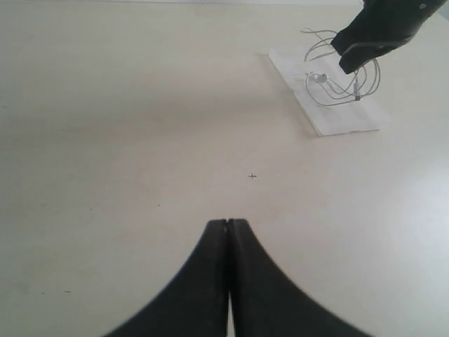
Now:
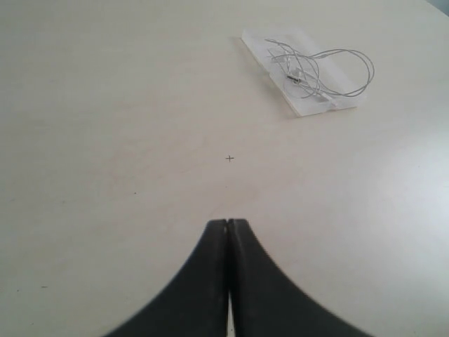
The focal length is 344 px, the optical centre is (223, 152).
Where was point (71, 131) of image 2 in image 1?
[101, 141]
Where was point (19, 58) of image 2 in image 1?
[56, 68]
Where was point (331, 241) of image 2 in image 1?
[349, 266]
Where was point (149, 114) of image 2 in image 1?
[175, 127]
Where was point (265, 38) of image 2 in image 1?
[291, 57]
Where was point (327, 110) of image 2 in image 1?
[351, 131]
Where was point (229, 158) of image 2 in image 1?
[251, 176]
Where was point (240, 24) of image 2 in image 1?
[268, 42]
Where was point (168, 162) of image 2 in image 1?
[191, 176]
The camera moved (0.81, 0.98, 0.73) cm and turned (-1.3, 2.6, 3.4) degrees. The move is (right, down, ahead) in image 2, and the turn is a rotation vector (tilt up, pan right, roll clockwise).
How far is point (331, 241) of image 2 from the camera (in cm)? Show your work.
Same point in image 1: (349, 266)
Lens distortion: small
Corrected for the turn = (349, 266) rotated by (1.3, -2.6, -3.4) degrees = (337, 249)
Shift in y = 249 - 241 = 8 px, too small to triangulate
Depth: about 34.0 cm
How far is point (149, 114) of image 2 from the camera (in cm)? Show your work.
Same point in image 1: (175, 127)
Lens distortion: small
Corrected for the turn = (175, 127) rotated by (1.3, -2.6, -3.4) degrees = (157, 122)
Shift in x = 157 - 149 = 8 px, too small to triangulate
Depth: about 39.7 cm
